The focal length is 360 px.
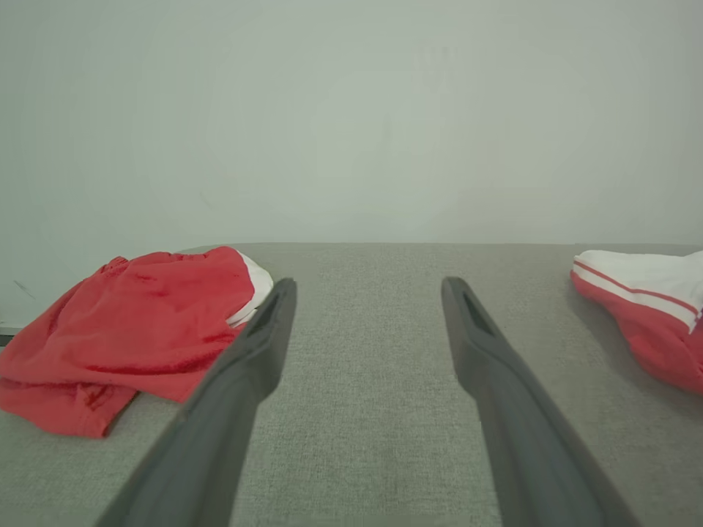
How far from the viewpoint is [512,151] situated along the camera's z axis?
23.45 inches

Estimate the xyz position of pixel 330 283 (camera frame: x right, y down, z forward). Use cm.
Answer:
(-2.2, 2.2, 38.6)

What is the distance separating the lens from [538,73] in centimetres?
54.6

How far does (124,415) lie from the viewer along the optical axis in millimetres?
247

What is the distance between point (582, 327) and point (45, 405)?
0.42 meters

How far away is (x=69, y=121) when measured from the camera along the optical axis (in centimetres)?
61.9

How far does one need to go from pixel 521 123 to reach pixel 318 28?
355mm

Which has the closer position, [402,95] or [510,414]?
[510,414]

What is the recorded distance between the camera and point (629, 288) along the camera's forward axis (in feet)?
0.89

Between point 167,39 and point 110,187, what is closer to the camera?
point 167,39

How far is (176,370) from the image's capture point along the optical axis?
0.26 m

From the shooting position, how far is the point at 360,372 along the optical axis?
0.874 ft

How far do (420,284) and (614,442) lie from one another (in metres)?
0.21

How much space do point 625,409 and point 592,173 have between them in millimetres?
511

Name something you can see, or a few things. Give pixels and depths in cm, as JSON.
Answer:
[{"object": "garment", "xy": [701, 330], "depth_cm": 23.0}]

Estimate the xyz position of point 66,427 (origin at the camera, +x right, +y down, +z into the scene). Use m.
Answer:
(-0.191, 0.110, 0.231)

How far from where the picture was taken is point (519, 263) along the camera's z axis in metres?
0.41

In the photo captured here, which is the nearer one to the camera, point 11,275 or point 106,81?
point 106,81
